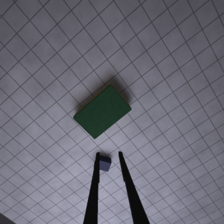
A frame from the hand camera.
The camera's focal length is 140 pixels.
Along the tool's pointing axis, how far past the tip is the sponge at pixel (102, 111)? A rough figure will do. -> Around 146 mm to go.
How far laterally do the gripper fingers have to travel to be aligned with the sponge at pixel (102, 111)? A rough figure will do. -> Should be 6 mm to the left.
